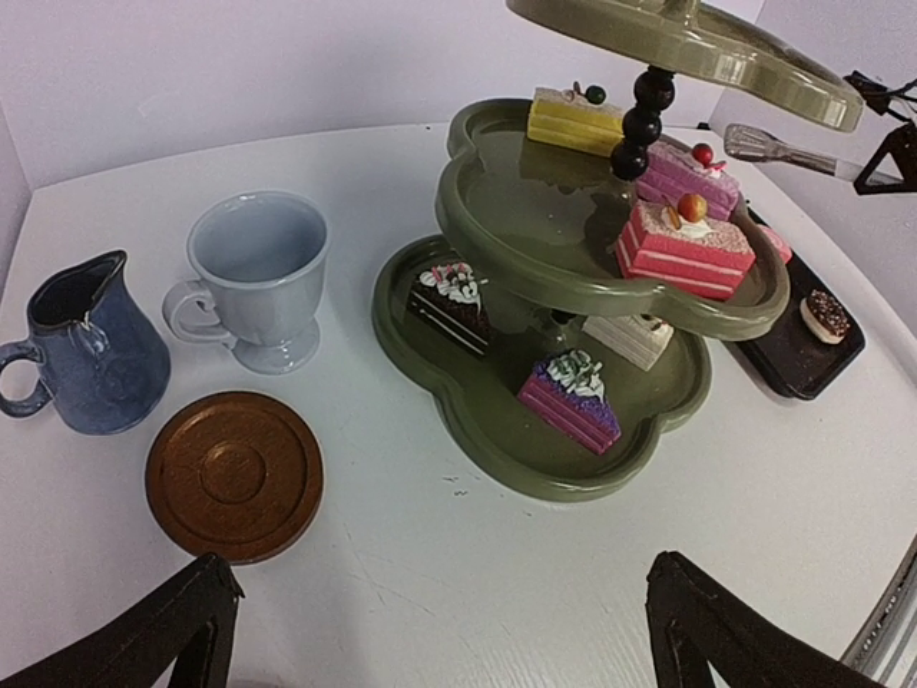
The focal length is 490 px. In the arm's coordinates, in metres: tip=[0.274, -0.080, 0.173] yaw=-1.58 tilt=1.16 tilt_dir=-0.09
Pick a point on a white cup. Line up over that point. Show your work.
White cup: at (260, 244)
Going straight down, the gripper lands at: (388, 644)
Gap right in the image ≈ -0.105 m
Gap up in the image ≈ 0.224 m
Image right, in the arm's axes = (cos(yaw), sin(yaw)) = (cos(-1.58), sin(-1.58)) = (-0.009, -1.000)
Image up, in the arm's axes = (-sin(yaw), cos(yaw)) = (1.000, -0.009)
Move = gap right * image right + gap up * image up = -0.105 * (-0.009, -1.000) + 0.224 * (1.000, -0.009) = (0.225, 0.103) m
Goal = tip + move = (0.274, -0.080) + (0.225, 0.103) = (0.499, 0.023) m
Length of the move = sqrt(0.225^2 + 0.103^2) = 0.247 m
Lined up already (within 0.02 m)? 0.247 >= 0.02, so no
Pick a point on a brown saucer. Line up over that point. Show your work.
Brown saucer: at (234, 466)
Going straight down, the gripper lands at: (388, 644)
Gap right in the image ≈ -0.098 m
Gap up in the image ≈ 0.093 m
Image right, in the arm's axes = (cos(yaw), sin(yaw)) = (cos(-1.58), sin(-1.58)) = (-0.009, -1.000)
Image up, in the arm's axes = (-sin(yaw), cos(yaw)) = (1.000, -0.009)
Move = gap right * image right + gap up * image up = -0.098 * (-0.009, -1.000) + 0.093 * (1.000, -0.009) = (0.094, 0.097) m
Goal = tip + move = (0.274, -0.080) + (0.094, 0.097) = (0.368, 0.017) m
Length of the move = sqrt(0.094^2 + 0.097^2) = 0.135 m
Lined up already (within 0.02 m)? 0.135 >= 0.02, so no
